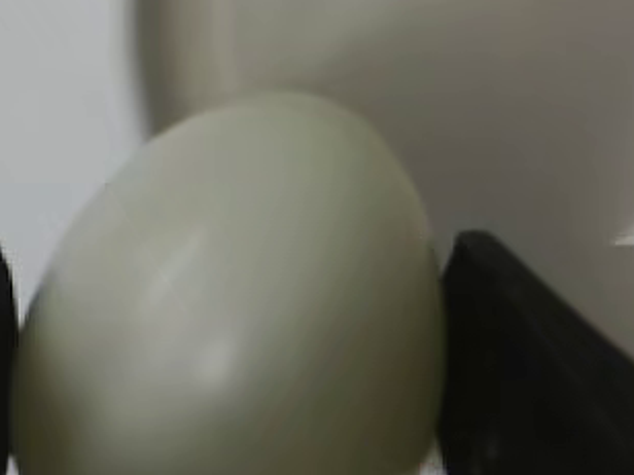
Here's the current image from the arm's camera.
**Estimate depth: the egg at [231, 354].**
4.0 inches

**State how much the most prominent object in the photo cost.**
I can't tell its price from the photo.

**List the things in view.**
Pale egg-shaped object, black gripper fingers, blurry light grey surface

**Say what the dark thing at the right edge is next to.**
A pale, egg-shaped object

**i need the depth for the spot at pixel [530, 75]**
7.7 inches

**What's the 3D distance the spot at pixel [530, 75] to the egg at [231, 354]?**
4.5 inches

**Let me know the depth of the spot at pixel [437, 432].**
4.7 inches

